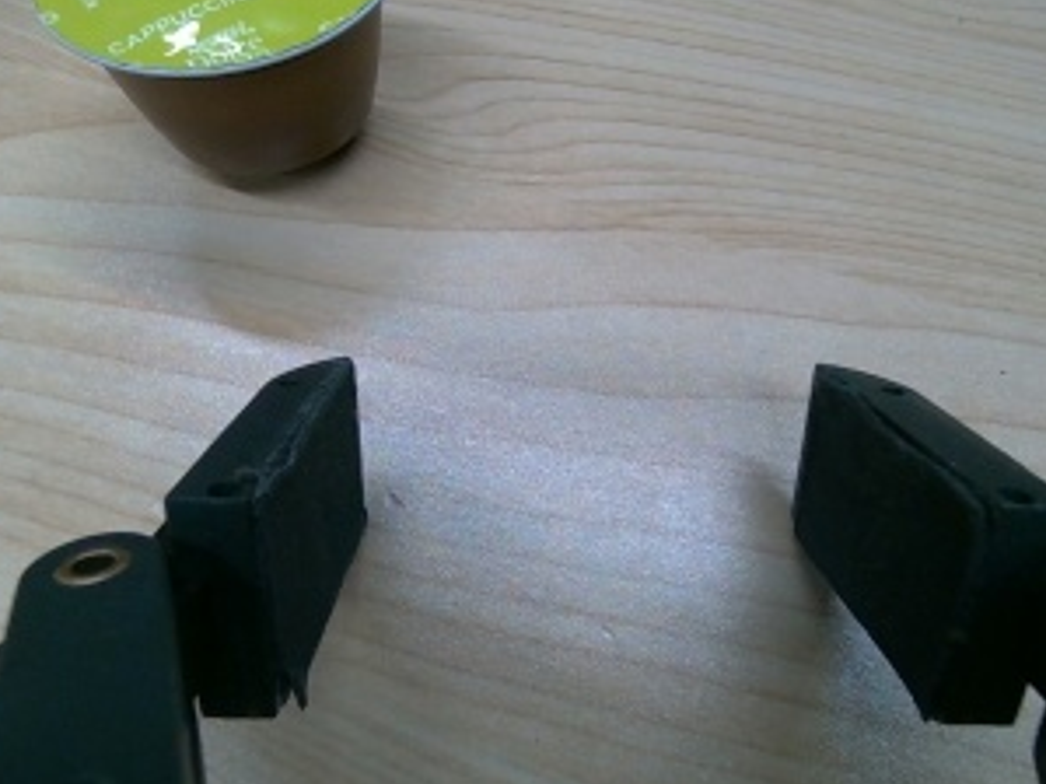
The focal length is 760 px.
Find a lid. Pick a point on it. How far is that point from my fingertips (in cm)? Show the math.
Where the fingertips would meet: at (579, 436), depth ~ 11.2 cm
Lid: at (152, 22), depth ~ 10.2 cm
Forward = object depth - fingertip depth = 10.2 - 11.2 = -1.0 cm
Right of the fingertips ~ -5.9 cm
Down from the fingertips ~ -5.6 cm
Straight-line distance = sqrt(forward**2 + right**2 + down**2) = sqrt((-1.0)**2 + (-5.9)**2 + (-5.6)**2) = 8.2 cm
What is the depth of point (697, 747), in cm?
9.3
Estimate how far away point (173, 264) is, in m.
0.127
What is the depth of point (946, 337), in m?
0.122
